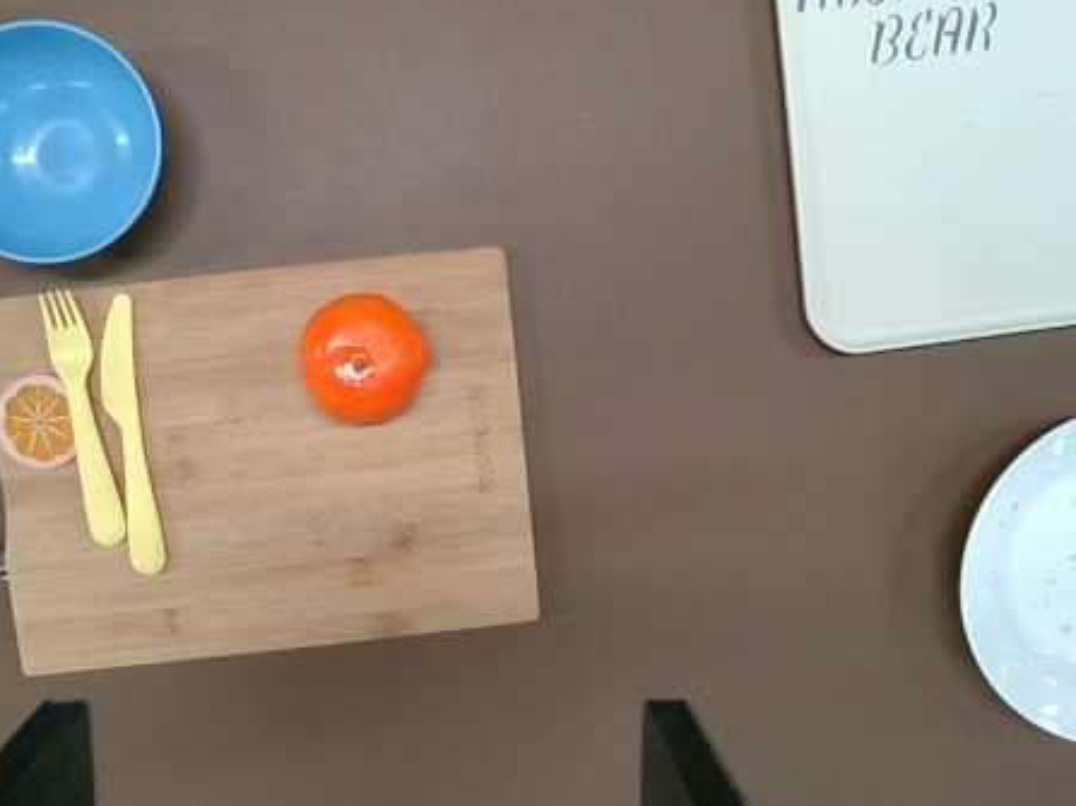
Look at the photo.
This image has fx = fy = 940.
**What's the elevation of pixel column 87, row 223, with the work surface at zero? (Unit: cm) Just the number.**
1.6

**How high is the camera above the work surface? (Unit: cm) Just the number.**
58.5

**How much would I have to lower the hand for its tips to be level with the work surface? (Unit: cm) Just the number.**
42.6

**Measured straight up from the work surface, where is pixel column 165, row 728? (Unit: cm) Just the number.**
0.0

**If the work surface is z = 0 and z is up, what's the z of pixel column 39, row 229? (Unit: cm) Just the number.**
2.1

